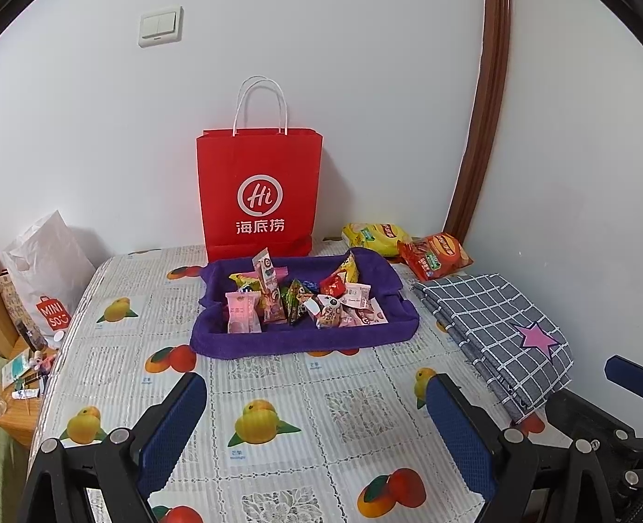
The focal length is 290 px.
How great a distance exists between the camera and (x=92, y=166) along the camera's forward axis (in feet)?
1.483

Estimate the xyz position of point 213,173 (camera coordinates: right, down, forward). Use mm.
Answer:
(-188, -159, 463)

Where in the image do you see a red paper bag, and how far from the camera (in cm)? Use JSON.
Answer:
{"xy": [258, 192], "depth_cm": 50.8}

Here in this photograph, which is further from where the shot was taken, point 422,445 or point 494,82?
point 494,82

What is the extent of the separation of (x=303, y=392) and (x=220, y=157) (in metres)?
0.398

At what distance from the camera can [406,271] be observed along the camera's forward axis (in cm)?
63.1

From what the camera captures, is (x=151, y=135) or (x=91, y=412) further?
(x=151, y=135)

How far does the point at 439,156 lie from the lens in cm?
70.1

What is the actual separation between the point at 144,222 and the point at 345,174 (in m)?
0.490

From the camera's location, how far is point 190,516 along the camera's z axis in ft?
0.572

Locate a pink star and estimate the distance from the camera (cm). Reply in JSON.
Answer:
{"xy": [539, 340], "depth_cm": 41.6}

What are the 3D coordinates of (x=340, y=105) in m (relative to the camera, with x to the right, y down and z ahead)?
(0.043, -0.345, 0.563)

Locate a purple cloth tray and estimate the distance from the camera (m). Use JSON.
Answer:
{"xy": [274, 343], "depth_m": 0.377}

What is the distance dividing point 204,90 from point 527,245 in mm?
806

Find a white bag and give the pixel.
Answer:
(49,271)

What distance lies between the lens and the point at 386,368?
1.276 ft

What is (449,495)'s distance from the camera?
0.710 feet

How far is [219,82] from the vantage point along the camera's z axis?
1.517ft

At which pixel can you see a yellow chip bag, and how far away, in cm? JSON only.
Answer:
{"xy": [375, 237], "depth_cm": 65.6}

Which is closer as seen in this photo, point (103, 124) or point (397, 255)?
point (103, 124)

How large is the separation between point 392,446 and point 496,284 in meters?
0.473

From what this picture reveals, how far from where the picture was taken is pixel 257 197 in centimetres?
51.3

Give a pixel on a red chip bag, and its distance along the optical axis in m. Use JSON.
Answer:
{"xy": [437, 255], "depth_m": 0.614}
